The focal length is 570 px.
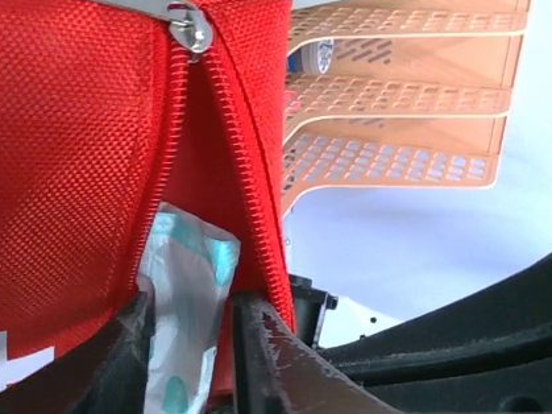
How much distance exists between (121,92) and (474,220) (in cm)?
70.2

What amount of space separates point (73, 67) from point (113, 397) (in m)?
0.066

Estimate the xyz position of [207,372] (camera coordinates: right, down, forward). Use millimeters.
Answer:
(-18, 44, 150)

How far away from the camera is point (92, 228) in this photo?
13.3 cm

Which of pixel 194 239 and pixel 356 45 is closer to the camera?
pixel 194 239

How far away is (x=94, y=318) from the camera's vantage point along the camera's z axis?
0.145 m

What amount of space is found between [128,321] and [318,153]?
0.581m

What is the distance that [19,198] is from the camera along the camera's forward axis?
0.405ft

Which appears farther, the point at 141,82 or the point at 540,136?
the point at 540,136

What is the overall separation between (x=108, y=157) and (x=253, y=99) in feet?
0.115

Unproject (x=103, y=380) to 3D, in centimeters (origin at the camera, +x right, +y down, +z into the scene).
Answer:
(-2.9, 2.9, 9.2)

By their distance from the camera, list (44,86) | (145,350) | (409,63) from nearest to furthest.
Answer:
(44,86), (145,350), (409,63)

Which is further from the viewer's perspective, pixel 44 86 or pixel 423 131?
pixel 423 131

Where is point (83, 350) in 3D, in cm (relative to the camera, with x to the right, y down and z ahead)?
(-3.5, 2.6, 10.1)

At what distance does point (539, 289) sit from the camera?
0.519 ft

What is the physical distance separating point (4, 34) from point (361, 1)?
0.562m

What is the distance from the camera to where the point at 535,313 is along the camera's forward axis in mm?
154

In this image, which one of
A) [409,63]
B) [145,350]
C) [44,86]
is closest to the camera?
[44,86]

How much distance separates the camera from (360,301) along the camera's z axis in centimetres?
88.0

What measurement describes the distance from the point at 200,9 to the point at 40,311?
0.272 feet

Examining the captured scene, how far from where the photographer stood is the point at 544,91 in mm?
661

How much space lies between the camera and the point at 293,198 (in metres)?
0.602

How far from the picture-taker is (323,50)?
0.640 meters
